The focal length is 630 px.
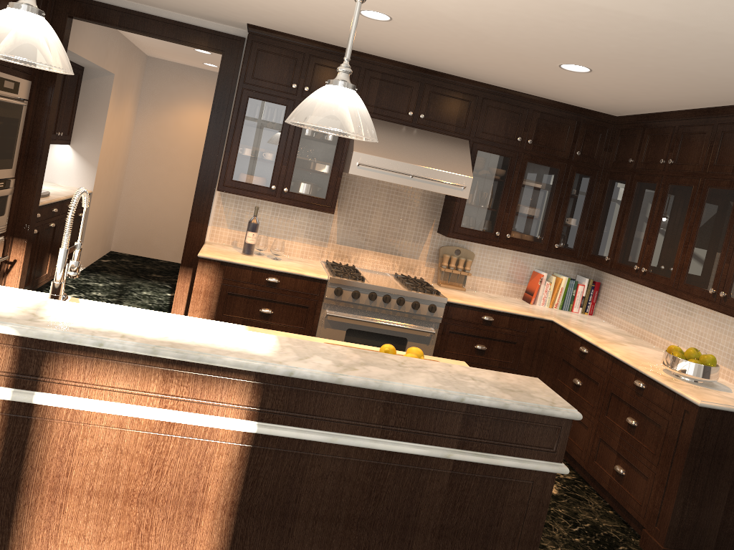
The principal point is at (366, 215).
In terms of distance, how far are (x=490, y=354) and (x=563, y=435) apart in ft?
9.51

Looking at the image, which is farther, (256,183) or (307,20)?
(256,183)

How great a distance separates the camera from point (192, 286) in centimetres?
506

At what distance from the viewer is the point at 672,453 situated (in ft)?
11.2

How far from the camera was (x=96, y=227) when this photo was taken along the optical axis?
7.25m

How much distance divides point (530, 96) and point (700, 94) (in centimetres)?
143

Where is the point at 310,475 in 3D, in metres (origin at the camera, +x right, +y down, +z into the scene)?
(-0.17, 0.80, 1.94)

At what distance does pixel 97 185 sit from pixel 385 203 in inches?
137

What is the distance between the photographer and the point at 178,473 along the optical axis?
6.13 ft

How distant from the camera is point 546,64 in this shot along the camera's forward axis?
3.90m

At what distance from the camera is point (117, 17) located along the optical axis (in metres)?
4.77

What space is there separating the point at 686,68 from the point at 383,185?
8.26 feet

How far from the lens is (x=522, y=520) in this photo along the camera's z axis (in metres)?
2.06

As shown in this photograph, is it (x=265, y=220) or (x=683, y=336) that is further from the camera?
(x=265, y=220)

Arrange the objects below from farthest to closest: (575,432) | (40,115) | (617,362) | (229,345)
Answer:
(40,115), (575,432), (617,362), (229,345)

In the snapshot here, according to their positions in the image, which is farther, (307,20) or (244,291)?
(244,291)

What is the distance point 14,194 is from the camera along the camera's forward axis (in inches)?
183

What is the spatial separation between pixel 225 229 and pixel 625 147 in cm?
325

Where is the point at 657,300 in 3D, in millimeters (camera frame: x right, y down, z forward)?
(2172, 637, 4728)

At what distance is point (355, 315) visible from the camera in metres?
4.67

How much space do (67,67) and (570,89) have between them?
351 cm

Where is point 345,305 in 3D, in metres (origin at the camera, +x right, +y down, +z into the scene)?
(-0.15, 0.66, 4.63)

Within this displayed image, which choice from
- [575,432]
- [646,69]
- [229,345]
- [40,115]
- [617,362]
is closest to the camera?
[229,345]
